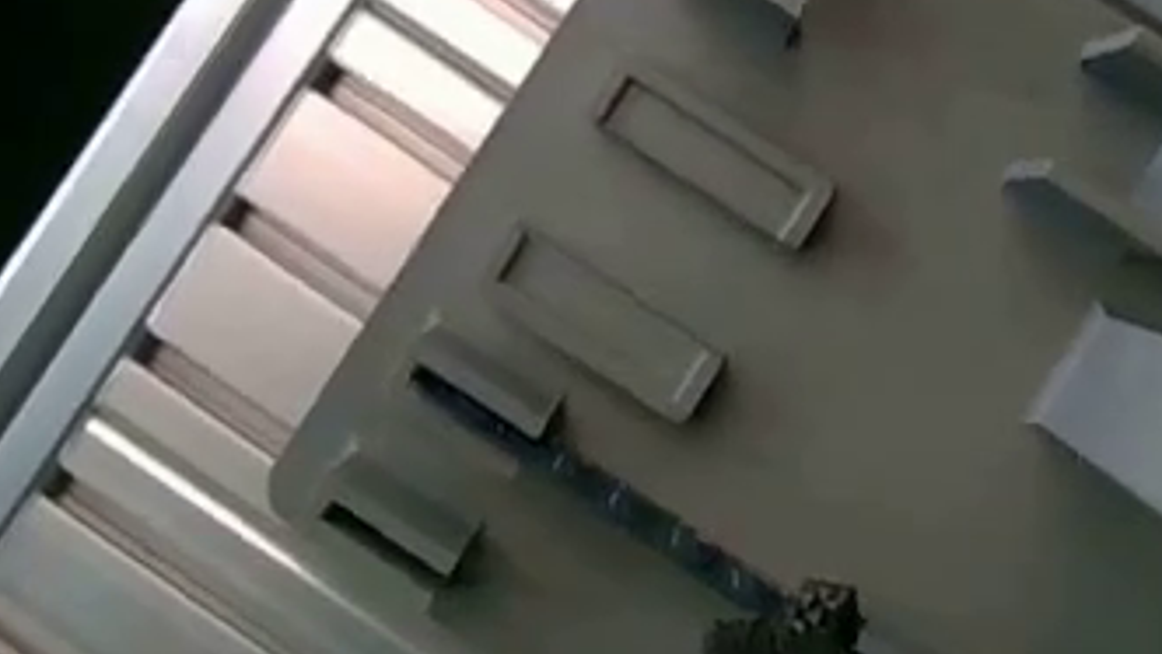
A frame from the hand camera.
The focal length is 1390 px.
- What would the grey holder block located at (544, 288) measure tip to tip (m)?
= 0.055
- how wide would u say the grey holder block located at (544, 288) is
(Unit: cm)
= 2.0
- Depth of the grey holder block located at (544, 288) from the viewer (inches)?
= 12.5
